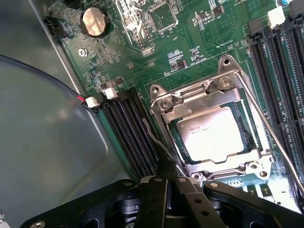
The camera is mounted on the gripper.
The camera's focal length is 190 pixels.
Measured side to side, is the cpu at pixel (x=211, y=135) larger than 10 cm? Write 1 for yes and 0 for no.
0
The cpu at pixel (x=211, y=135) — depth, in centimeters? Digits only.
14.4
